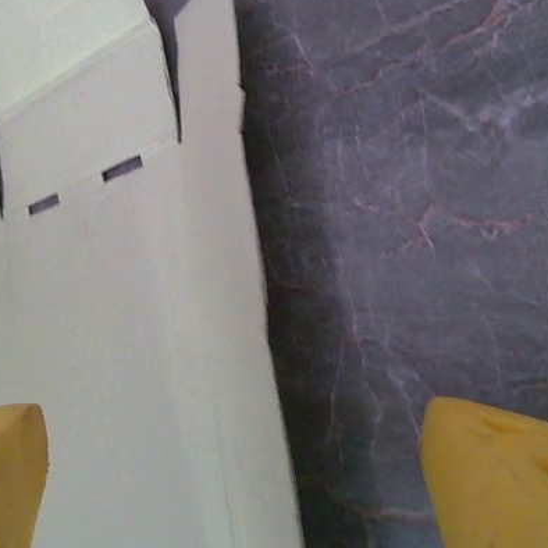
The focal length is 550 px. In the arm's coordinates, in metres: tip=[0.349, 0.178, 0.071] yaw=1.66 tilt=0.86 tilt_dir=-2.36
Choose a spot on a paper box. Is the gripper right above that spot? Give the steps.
Paper box: at (127, 309)
Where the gripper would land: (357, 390)
Error right in the image ≈ -0.079 m
Error up in the image ≈ 0.020 m
Image right, in the arm's axes = (cos(yaw), sin(yaw)) = (cos(1.66), sin(1.66)) = (-0.089, 0.996)
Image up, in the arm's axes = (-sin(yaw), cos(yaw)) = (-0.996, -0.089)
Move = error right × image right + error up × image up = -0.079 × (-0.089, 0.996) + 0.020 × (-0.996, -0.089) = (-0.013, -0.080) m
Goal = tip + move = (0.349, 0.178) + (-0.013, -0.080) = (0.336, 0.098) m
Distance to move = √((-0.013)² + (-0.080)²) = 0.081 m
Lined up (within 0.02 m)? 0.081 ≥ 0.02, so no
